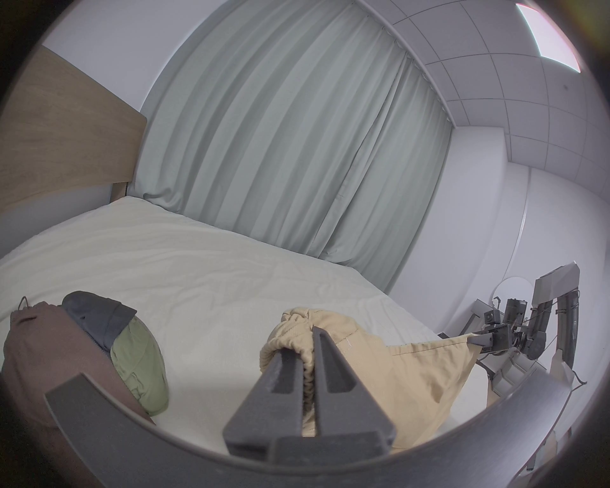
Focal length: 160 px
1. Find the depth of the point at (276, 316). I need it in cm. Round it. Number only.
47
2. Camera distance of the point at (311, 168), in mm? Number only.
1115
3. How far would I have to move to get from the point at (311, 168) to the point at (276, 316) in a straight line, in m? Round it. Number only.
1.01
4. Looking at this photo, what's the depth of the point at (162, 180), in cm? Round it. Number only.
74
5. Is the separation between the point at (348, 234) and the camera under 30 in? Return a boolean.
False
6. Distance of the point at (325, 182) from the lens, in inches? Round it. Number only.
48
